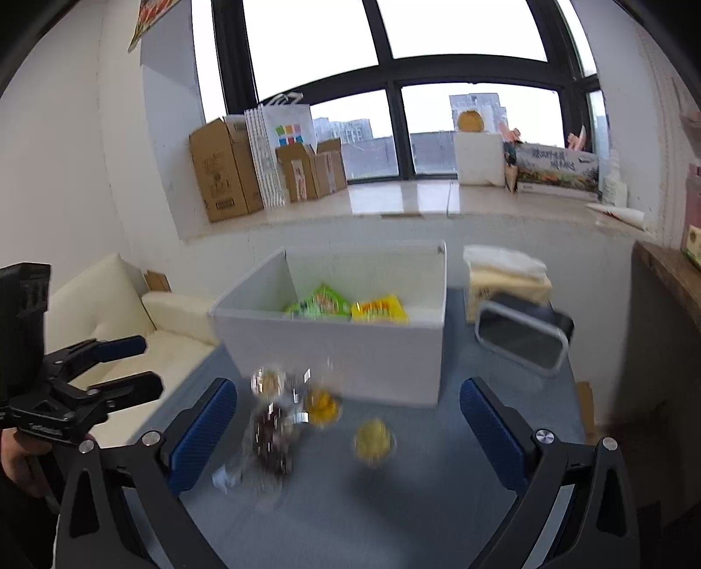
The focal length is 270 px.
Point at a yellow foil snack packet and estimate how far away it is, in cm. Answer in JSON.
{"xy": [388, 307], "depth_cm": 43.0}
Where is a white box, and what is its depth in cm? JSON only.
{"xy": [385, 362], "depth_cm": 26.3}
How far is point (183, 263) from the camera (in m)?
0.919
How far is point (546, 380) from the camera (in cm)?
26.1
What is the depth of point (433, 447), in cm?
23.6
